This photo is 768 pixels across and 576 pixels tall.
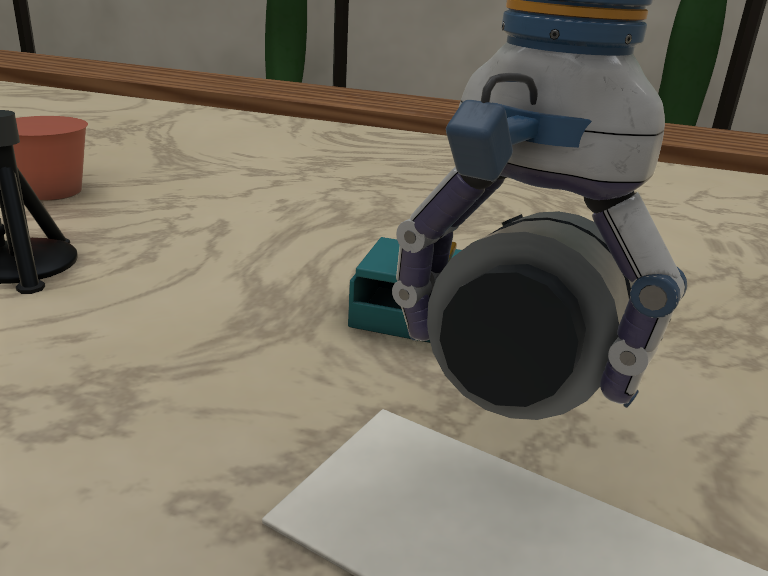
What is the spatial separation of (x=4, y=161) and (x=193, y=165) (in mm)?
429

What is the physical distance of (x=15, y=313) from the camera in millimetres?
625

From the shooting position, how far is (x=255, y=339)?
60.8 centimetres

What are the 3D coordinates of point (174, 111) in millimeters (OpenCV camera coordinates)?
(-446, -376, 1435)

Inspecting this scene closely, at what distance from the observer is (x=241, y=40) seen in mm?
4331

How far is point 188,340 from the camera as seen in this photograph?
0.60 metres

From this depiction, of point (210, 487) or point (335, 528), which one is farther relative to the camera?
point (210, 487)

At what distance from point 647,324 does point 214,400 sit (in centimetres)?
33.9

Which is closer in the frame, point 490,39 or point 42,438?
point 42,438

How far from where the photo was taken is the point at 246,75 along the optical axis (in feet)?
14.50

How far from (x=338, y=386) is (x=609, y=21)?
0.36m

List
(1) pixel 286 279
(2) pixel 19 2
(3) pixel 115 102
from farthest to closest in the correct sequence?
(2) pixel 19 2 > (3) pixel 115 102 > (1) pixel 286 279

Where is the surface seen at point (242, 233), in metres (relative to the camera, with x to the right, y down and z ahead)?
(-0.175, -0.068, 0.836)

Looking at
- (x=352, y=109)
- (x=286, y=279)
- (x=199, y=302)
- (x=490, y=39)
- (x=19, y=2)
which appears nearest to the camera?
(x=199, y=302)

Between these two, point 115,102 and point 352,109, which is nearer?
point 115,102

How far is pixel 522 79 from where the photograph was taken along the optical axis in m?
0.26

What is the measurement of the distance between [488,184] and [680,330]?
1.437 feet

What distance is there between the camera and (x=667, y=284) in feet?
0.96

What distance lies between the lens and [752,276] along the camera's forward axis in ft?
2.65

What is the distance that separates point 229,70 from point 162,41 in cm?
50.4

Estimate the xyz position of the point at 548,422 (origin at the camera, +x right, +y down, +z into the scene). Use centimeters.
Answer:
(12.7, 10.4, 52.2)

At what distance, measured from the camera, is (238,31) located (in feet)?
14.15

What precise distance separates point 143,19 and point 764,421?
186.74 inches
